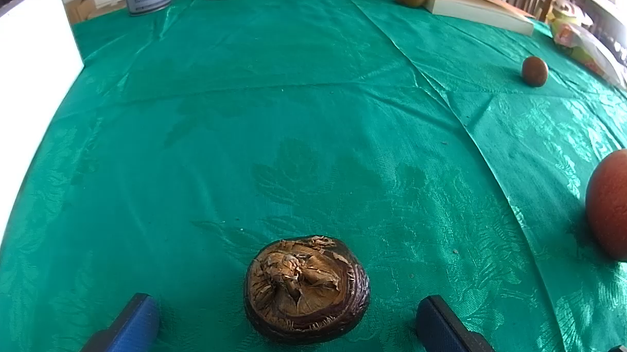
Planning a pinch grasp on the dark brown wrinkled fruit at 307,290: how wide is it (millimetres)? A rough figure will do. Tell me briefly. I'd say 40 mm.
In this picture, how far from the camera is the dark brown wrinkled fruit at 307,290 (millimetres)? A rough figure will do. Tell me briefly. Around 92 mm.
